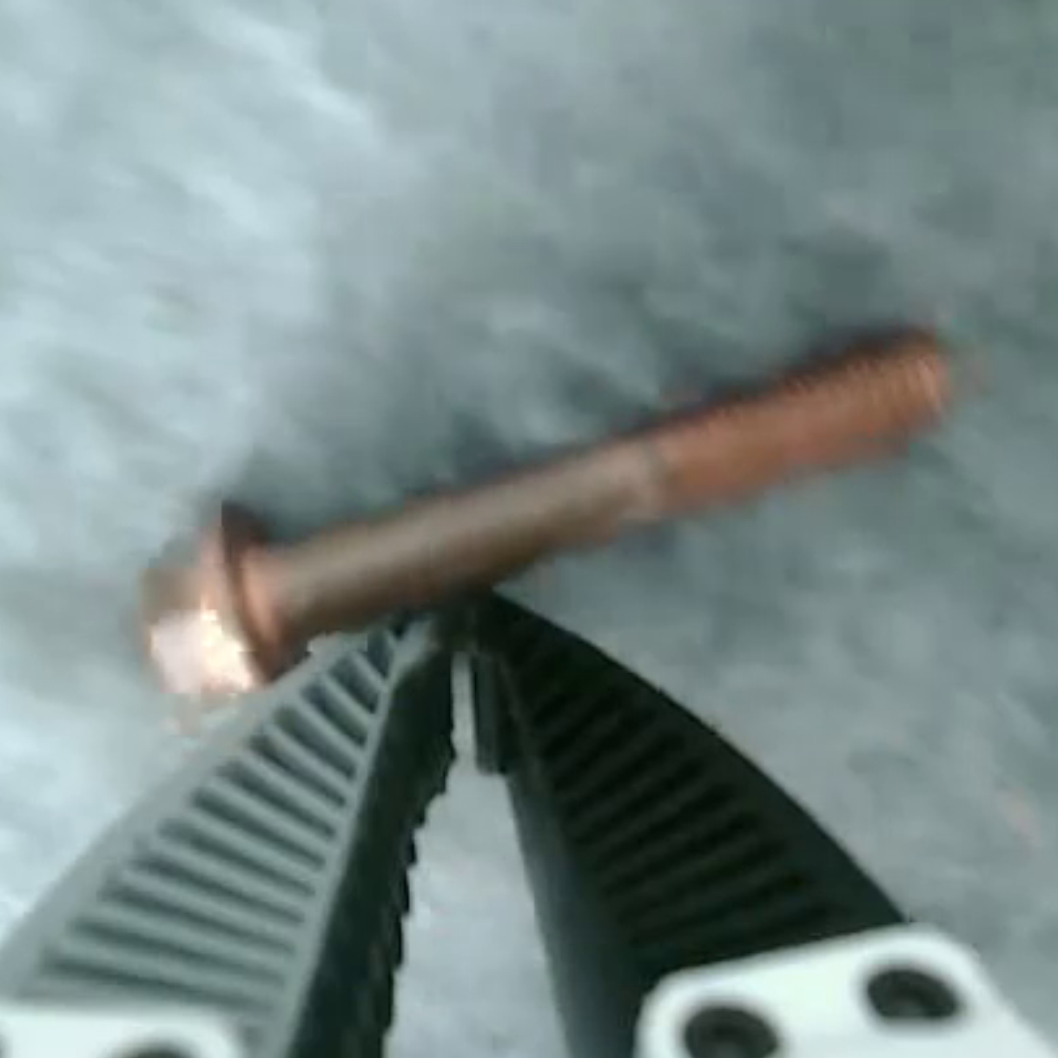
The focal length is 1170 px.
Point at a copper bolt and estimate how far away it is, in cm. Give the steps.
Pixel: (579, 501)
Endpoints: (144, 636), (935, 341)
Size in pixels = sqrt((935 - 144)**2 + (636 - 341)**2) = 844 px
Physical size ~ 8.3 cm
Depth = focal length * physical size / size in pixels = 1170 * 8.3 / 844 = 11.5 cm
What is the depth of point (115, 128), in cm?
10.6
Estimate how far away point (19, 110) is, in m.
0.106
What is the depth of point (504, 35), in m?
0.105
